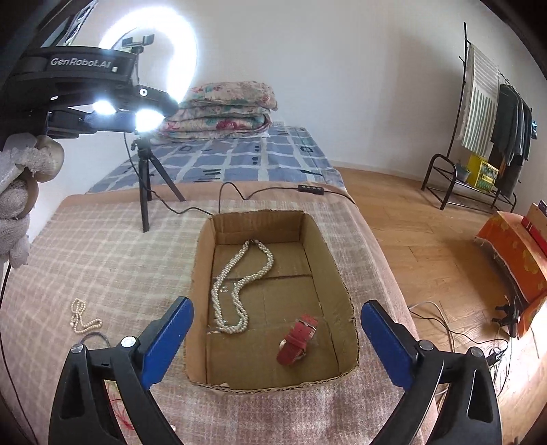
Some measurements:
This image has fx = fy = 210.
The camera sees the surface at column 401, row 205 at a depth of 121.9cm.
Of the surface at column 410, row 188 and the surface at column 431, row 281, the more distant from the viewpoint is the surface at column 410, row 188.
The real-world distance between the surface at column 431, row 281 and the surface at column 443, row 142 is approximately 156.7cm.
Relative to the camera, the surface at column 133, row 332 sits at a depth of 22.2cm.
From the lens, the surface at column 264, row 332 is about 24.1cm away.
